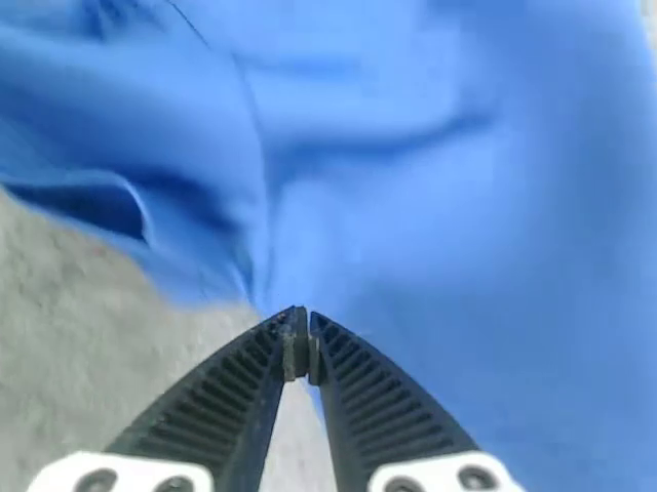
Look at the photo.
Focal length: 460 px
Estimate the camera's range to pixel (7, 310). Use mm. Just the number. 167
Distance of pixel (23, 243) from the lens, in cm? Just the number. 16.2
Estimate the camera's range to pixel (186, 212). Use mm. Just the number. 157
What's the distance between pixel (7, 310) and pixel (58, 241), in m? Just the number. 0.033
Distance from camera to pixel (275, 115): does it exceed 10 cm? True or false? true
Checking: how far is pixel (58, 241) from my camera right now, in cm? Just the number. 16.2
